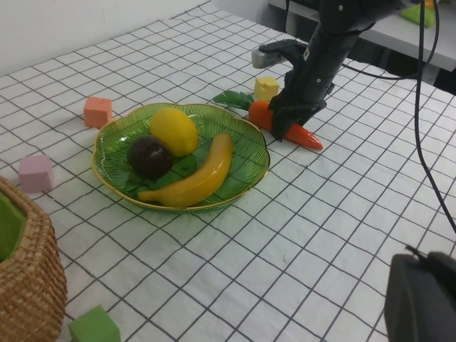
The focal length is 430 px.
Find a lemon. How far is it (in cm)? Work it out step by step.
Pixel: (173, 128)
Endpoints: (156, 112), (194, 149)
Apparent size = √((194 - 156)² + (149 - 112)²) = 53 px
True size ≈ 7.8 cm
Distance = focal length · true size / apparent size = 430 · 7.8 / 53 = 63.3 cm
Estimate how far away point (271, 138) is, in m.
0.739
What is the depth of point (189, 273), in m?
0.514
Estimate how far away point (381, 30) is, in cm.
123.4
